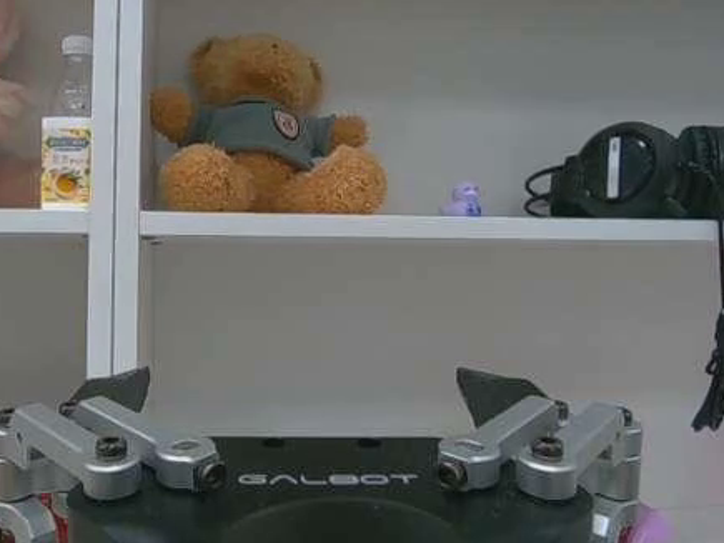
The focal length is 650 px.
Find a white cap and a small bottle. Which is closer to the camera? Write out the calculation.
White cap: pixel (75, 44), depth ~ 62.8 cm
Small bottle: pixel (65, 127), depth ~ 53.5 cm
Compare the depths: 53.5 < 62.8
Answer: small bottle
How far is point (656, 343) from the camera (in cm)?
82.2
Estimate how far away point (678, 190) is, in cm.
59.7
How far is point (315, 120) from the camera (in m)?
0.68
